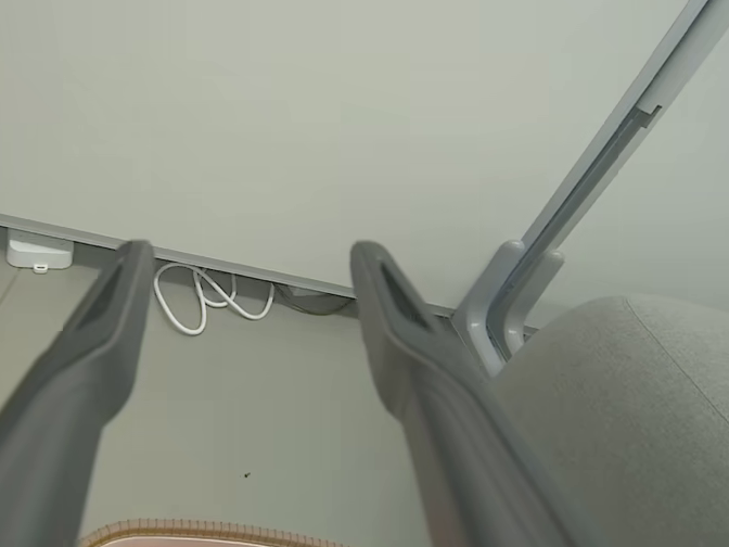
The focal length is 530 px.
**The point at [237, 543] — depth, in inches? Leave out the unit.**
16.7

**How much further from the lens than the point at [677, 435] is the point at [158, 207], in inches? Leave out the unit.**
7.4

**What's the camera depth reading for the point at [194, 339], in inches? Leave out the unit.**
29.6

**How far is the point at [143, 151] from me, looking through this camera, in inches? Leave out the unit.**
25.5

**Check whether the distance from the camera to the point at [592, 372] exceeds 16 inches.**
yes

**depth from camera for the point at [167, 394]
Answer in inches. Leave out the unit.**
26.1

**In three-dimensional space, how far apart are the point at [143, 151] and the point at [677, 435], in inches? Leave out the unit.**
25.3

